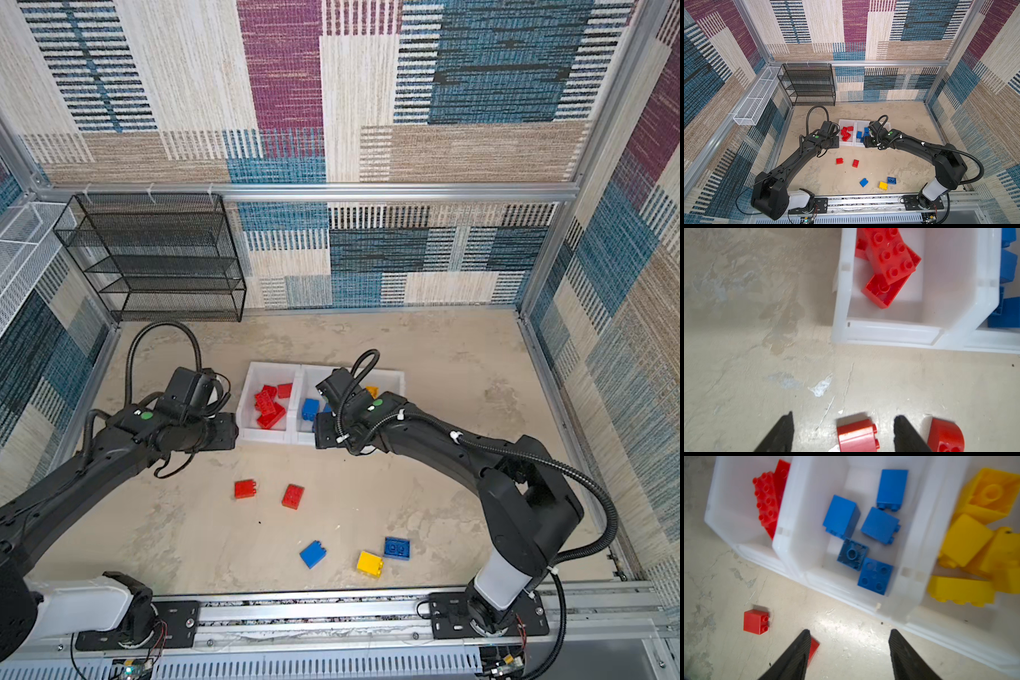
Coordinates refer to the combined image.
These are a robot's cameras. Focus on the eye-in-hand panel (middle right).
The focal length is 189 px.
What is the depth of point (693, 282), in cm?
19.6
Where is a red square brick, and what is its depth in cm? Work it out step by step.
Pixel: (857, 442)
Edge pixels: (838, 444), (875, 435)
Apparent size = √((875 − 838)² + (444 − 435)²) = 38 px
Physical size ≈ 3.9 cm
Depth = focal length × physical size / apparent size = 189 × 3.9 / 38 = 19.4 cm
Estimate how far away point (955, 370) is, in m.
0.232
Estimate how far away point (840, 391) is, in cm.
21.2
